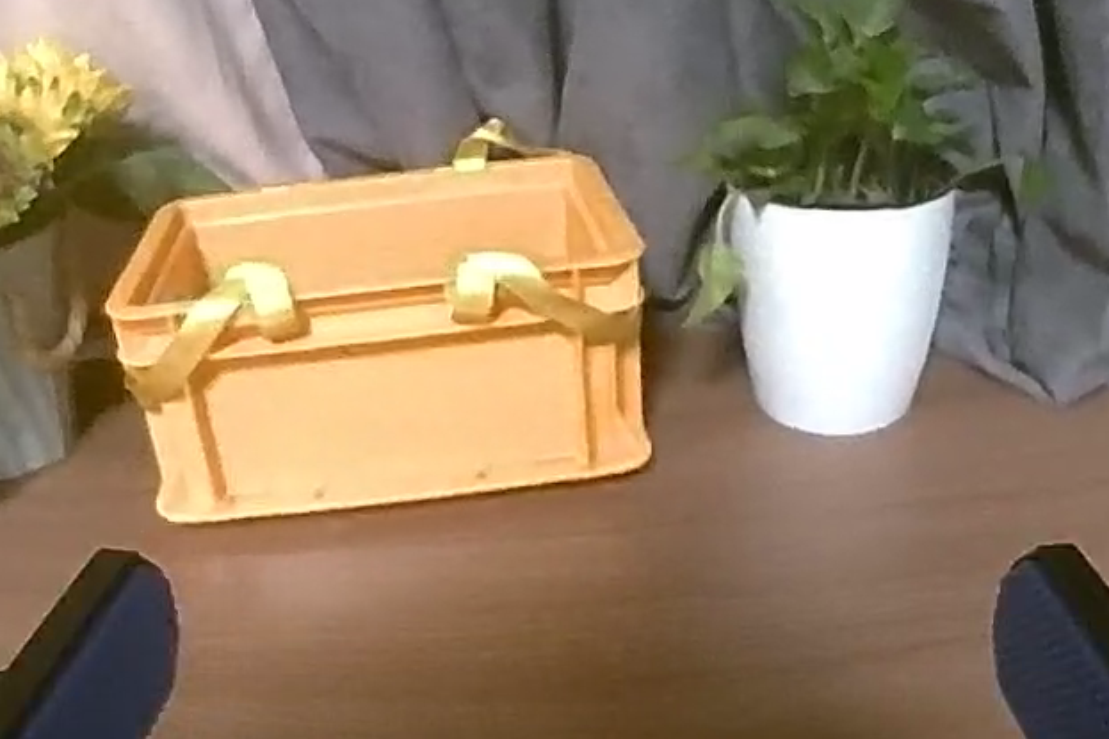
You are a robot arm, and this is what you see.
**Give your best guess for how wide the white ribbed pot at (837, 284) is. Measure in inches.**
About 4.7 inches, judging by the image.

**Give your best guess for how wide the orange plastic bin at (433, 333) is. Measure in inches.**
About 11.1 inches, judging by the image.

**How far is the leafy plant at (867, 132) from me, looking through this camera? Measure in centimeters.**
61.6 centimeters, roughly.

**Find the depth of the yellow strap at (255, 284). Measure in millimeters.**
About 551 millimeters from the camera.

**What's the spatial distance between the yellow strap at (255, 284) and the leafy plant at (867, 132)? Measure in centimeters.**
35.0 centimeters

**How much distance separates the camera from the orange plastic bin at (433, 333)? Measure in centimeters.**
Depth: 58.4 centimeters.

